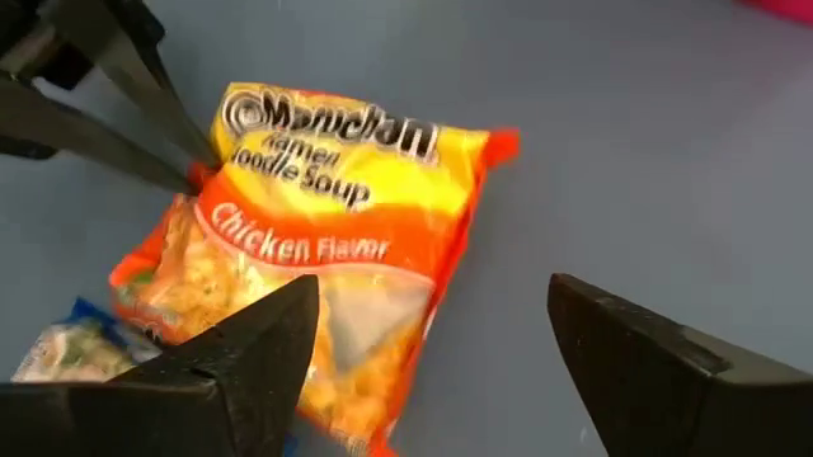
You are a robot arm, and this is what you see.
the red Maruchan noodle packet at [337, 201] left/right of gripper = Left
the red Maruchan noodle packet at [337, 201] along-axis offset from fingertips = 4.2 cm
